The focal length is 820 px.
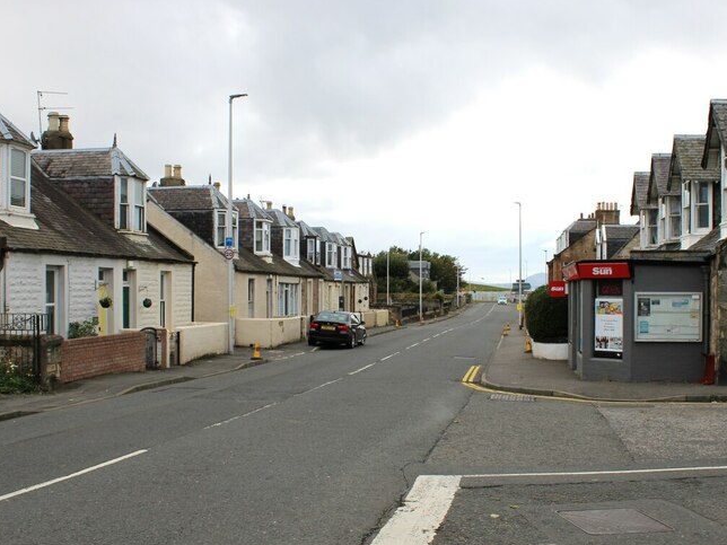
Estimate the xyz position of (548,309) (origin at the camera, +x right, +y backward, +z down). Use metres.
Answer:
(6.57, -29.11, 1.33)

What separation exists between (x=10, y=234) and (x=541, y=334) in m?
17.5

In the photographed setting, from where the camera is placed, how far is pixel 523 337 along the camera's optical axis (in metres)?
43.7

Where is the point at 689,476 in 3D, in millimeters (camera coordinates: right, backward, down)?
(3650, -9034, 2289)

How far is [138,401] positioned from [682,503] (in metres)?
12.4

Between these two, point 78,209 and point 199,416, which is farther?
point 78,209

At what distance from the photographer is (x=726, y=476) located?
29.5 feet

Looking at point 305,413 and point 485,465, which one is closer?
point 485,465

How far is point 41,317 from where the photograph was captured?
20422 millimetres

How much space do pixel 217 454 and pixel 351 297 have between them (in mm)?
55850

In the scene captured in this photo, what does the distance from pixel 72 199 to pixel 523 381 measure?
16.4m

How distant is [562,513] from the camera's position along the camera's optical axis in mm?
7363

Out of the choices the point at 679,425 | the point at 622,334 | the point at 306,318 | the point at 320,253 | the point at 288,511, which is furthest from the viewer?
the point at 320,253

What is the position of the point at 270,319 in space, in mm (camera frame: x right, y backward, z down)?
(-4234, -37711, 2175)

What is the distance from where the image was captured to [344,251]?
2743 inches

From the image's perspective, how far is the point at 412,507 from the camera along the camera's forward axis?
764 cm

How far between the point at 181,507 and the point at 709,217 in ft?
67.8

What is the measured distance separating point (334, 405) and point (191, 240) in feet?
70.5

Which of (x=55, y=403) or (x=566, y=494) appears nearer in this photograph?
(x=566, y=494)

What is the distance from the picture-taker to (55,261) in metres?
22.0

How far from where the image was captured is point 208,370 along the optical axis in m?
25.5

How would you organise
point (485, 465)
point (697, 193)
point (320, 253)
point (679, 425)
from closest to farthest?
point (485, 465) → point (679, 425) → point (697, 193) → point (320, 253)

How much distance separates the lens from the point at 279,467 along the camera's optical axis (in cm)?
955
